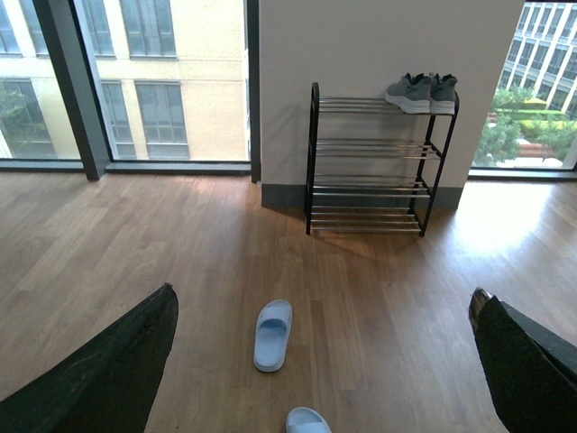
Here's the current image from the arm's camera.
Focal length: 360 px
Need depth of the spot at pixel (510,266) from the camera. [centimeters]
118 centimeters.
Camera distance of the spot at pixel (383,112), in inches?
53 inches.
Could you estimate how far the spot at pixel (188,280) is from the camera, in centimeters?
112 centimeters.
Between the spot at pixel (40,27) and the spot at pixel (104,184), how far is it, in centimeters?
77 centimeters.
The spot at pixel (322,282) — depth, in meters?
1.11 meters.
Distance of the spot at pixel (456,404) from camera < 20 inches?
No.
